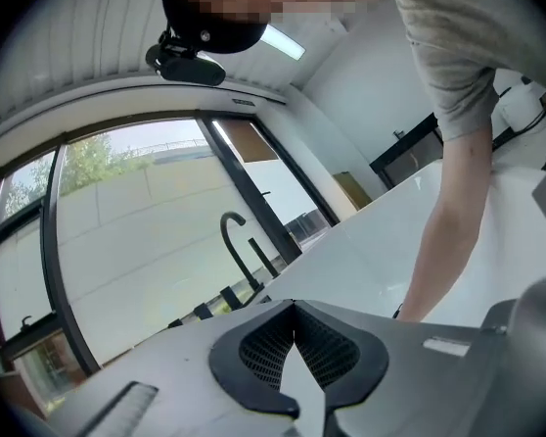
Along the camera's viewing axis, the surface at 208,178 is 1.26 m out.
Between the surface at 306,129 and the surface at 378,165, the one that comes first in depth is the surface at 378,165.
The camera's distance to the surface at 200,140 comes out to 1.40 m.
